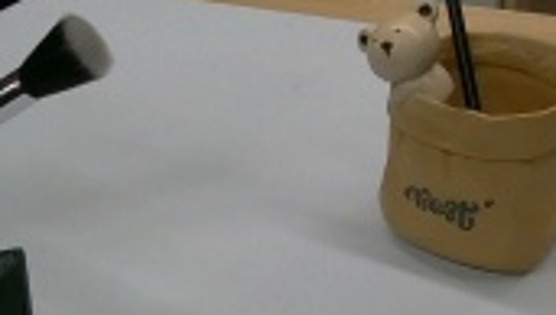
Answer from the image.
is the surface at (427, 99) nearer to camera compared to the surface at (199, 82)
(Y/N)
Y
Would you say the surface at (369, 199) sits under 60 cm away from the camera? (Y/N)
Y
Which is nearer in depth, the surface at (4, 105) or the surface at (245, 76)?
The surface at (4, 105)
Which is farther out, the surface at (17, 21) or the surface at (14, 212)?
The surface at (17, 21)
distance the surface at (4, 105) and the surface at (17, 21)
Roughly 41.5 cm
